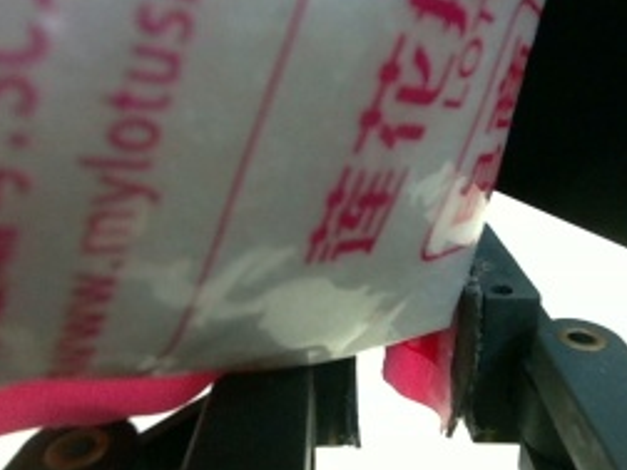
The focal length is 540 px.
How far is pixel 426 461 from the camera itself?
16.8 cm

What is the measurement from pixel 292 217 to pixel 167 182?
1.8cm

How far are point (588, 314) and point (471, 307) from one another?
205 millimetres

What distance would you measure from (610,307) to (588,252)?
0.052m

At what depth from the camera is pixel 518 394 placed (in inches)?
2.91

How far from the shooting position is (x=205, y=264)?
0.205 ft

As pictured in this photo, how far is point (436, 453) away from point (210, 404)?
0.132 meters

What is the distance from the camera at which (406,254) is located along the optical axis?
8.1 cm

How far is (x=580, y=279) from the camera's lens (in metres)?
0.272

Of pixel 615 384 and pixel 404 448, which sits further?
pixel 404 448

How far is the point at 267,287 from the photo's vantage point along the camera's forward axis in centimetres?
7.1

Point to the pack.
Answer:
(133, 130)

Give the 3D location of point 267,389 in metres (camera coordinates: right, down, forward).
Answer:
(-0.005, 0.017, 0.062)

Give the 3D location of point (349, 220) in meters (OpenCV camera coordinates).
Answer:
(0.005, -0.002, 0.070)

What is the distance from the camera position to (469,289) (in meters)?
0.074

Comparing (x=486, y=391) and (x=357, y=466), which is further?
(x=357, y=466)

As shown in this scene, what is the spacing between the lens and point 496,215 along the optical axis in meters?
0.322

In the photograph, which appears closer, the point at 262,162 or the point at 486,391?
the point at 262,162
